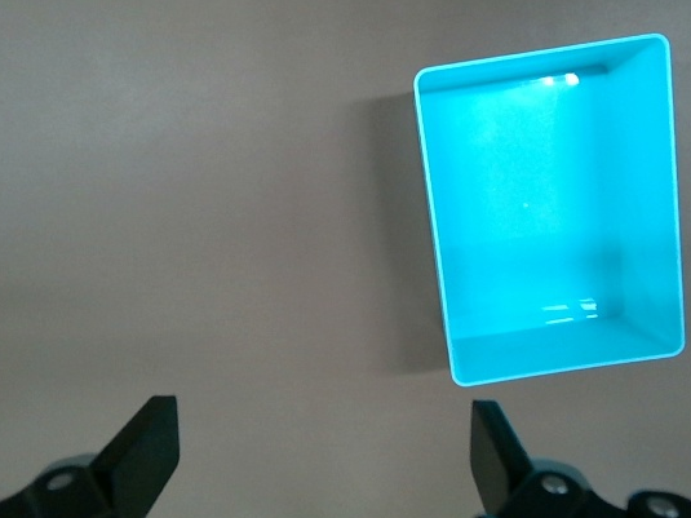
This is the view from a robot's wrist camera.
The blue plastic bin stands 10 cm high.
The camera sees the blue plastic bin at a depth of 58 cm.
